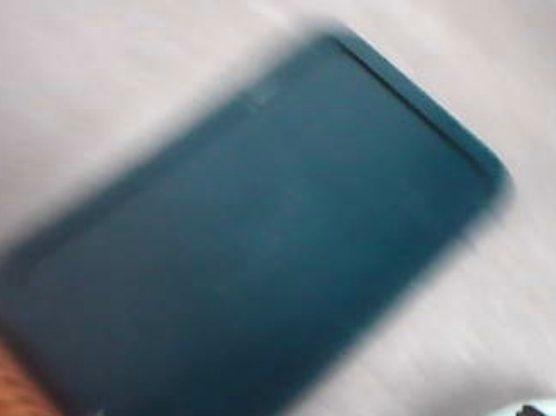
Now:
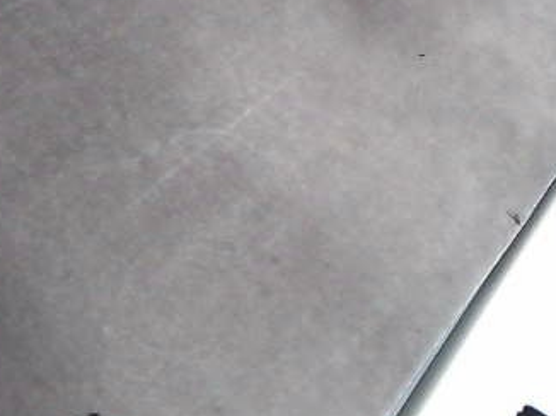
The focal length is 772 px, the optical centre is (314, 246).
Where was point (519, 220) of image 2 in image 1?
out of view
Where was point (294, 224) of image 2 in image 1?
out of view
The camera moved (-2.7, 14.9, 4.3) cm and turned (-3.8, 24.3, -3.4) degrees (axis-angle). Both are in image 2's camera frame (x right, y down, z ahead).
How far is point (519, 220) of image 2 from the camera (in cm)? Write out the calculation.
Match in image 1: out of view, so can't triangulate
Estimated depth ≈ 43.1 cm
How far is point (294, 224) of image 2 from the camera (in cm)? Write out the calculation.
Match in image 1: out of view, so can't triangulate
Estimated depth ≈ 36.0 cm
